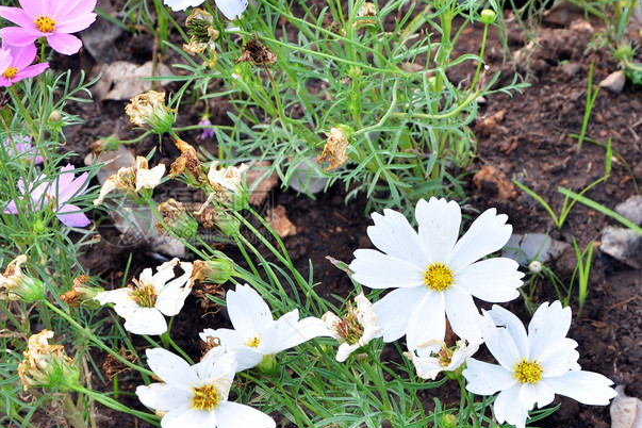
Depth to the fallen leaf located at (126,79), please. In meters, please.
about 0.793 meters
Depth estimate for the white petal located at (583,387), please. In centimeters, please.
about 53.3 centimeters
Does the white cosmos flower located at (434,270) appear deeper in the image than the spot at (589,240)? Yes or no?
no
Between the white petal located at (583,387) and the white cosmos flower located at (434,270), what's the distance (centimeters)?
about 7.8 centimeters
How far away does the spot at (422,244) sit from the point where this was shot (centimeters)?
about 53.6 centimeters
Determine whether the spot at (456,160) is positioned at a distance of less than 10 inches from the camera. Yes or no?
no
